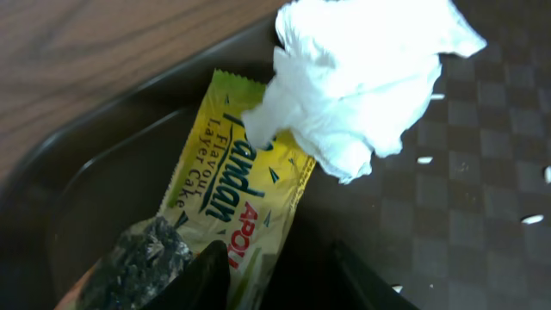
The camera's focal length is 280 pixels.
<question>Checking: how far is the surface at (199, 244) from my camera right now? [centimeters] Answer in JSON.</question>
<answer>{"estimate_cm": 10.2}</answer>
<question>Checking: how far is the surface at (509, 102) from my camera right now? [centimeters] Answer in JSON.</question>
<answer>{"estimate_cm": 12.2}</answer>
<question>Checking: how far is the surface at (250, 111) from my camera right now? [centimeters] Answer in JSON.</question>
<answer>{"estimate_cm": 9.8}</answer>
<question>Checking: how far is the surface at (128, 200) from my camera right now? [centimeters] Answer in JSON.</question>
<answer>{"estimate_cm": 12.1}</answer>
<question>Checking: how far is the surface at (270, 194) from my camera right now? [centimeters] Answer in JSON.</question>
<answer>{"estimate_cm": 10.9}</answer>
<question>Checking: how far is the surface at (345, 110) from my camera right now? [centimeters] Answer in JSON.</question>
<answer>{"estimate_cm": 10.7}</answer>
